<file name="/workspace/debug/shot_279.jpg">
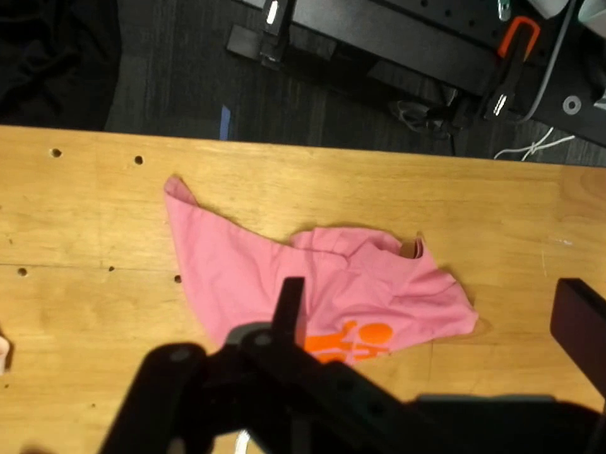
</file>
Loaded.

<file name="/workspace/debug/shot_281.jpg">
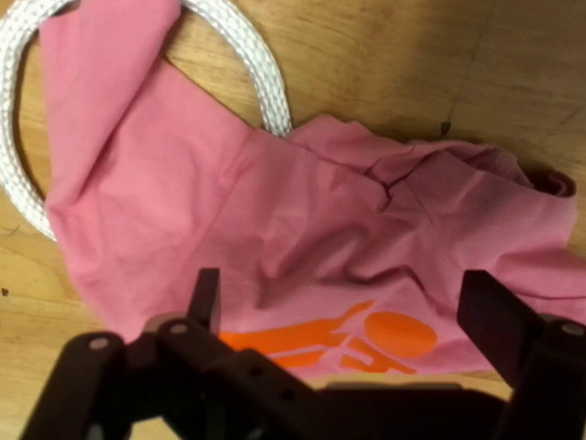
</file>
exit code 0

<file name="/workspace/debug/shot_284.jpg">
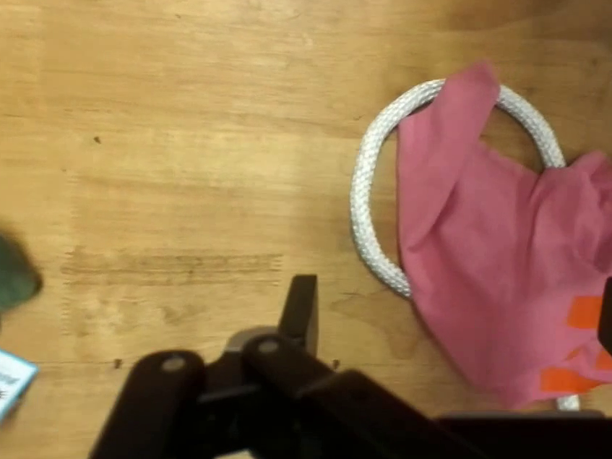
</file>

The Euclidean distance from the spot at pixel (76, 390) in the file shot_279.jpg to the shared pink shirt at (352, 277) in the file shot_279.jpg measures 33.6 cm.
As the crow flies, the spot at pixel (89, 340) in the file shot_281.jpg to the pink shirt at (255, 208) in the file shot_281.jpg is 12.7 cm.
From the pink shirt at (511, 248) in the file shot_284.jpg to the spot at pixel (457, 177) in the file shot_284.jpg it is 5.9 cm.
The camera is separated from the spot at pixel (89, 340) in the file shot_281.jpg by 10.3 cm.
